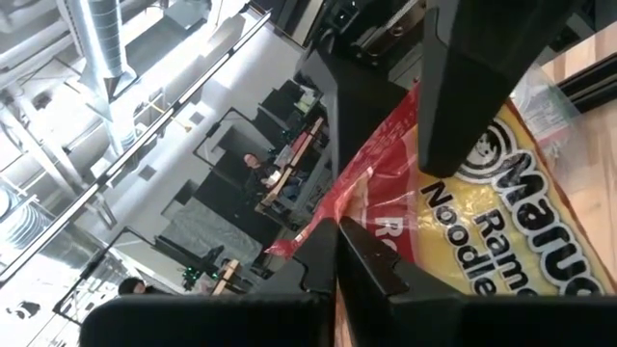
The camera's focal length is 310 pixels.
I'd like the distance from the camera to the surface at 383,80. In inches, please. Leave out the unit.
6.7
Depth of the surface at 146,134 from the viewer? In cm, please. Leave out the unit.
374.4
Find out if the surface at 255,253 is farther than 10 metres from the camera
no
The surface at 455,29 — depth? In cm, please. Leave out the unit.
8.6
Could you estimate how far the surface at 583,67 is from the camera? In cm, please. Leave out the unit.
49.5
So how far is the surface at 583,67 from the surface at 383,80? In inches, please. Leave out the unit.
20.8
